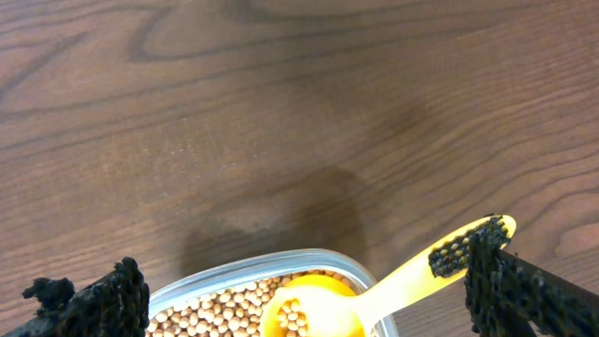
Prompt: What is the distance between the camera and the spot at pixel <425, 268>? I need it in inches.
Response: 6.7 in

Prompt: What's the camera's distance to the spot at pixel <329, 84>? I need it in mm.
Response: 265 mm

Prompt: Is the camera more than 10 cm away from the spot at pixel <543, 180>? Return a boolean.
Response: true

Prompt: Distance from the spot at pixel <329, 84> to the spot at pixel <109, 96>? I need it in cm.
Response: 18.2 cm

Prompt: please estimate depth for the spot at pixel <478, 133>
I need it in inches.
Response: 10.3 in

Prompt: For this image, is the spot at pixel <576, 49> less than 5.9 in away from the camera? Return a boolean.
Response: false

